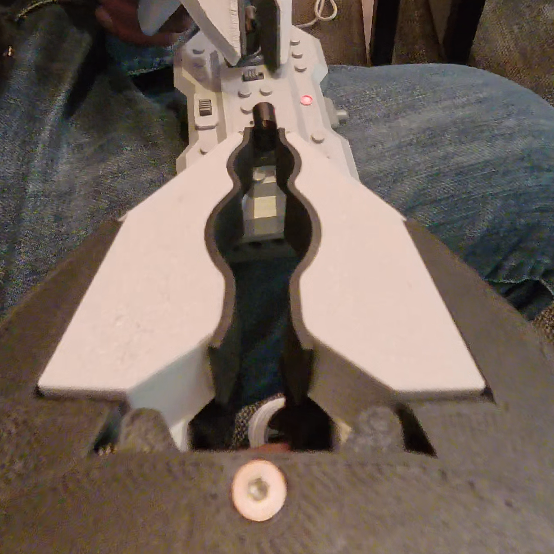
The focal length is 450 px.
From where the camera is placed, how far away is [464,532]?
0.054 m

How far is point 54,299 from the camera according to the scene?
0.078 metres

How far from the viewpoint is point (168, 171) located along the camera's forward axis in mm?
181

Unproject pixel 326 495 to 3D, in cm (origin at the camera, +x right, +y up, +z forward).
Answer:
(0.5, -2.2, 5.6)

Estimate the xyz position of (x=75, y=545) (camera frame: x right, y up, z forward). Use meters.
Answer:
(-0.020, -0.025, 0.052)

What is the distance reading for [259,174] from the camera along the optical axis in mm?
143

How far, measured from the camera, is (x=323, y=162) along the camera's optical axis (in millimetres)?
111

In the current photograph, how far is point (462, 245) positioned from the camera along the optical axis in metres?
0.208

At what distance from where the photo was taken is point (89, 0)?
235 mm

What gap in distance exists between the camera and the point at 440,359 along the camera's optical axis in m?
0.073

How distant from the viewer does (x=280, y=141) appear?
11.8cm

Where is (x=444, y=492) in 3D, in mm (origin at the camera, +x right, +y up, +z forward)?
(18, -22, 56)
